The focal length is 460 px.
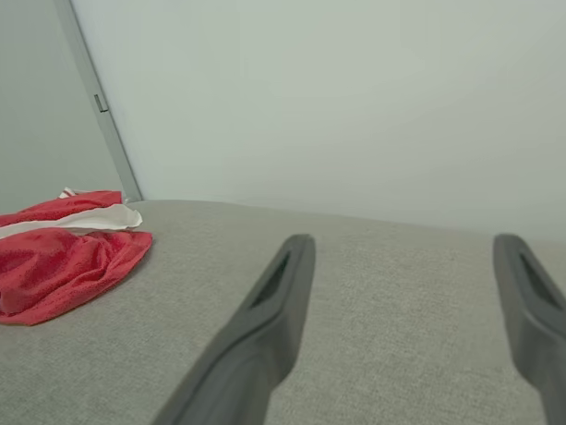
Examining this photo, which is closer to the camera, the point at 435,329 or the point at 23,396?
the point at 435,329

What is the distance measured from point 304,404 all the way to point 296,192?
0.579 metres

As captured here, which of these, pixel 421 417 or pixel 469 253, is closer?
pixel 421 417

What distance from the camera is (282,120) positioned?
0.783m

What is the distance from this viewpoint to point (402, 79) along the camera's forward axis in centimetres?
61.4

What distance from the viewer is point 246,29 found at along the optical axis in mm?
750

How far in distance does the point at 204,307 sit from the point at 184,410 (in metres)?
0.328

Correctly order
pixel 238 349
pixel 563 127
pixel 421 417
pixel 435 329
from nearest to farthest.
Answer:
pixel 238 349 < pixel 421 417 < pixel 435 329 < pixel 563 127

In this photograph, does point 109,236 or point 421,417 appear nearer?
point 421,417

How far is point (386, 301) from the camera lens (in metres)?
0.343

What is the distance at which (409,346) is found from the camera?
0.289 m

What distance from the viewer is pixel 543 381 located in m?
0.069

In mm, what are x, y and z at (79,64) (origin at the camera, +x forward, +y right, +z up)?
(1003, -390, 292)

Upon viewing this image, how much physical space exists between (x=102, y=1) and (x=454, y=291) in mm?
877

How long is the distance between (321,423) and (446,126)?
1.532 feet

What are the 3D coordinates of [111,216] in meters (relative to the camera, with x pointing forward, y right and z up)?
(0.532, -0.177, -0.005)

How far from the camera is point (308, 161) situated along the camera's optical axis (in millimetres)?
783

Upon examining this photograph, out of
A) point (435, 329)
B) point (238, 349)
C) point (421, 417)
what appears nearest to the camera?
point (238, 349)

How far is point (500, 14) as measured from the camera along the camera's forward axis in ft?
1.645

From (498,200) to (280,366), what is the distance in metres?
0.589

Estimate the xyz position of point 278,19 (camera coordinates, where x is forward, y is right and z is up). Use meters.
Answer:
(0.706, -0.006, 0.291)

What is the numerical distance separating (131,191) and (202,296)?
2.499 ft

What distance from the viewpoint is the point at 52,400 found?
1.092 ft
